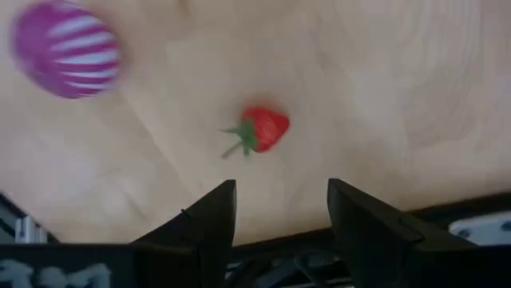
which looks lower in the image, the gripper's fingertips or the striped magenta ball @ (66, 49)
In the image, the gripper's fingertips appear lower than the striped magenta ball @ (66, 49).

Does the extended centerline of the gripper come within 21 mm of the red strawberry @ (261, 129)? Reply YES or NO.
YES

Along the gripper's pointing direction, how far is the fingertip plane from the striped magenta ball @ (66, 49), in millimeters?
53 mm or so.

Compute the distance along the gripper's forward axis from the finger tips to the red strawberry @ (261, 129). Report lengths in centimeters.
About 7.2 cm, forward only.

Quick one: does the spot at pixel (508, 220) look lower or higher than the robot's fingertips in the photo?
In the photo, the spot at pixel (508, 220) appears lower than the robot's fingertips.

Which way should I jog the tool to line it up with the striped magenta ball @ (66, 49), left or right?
Left, as far as I can tell.

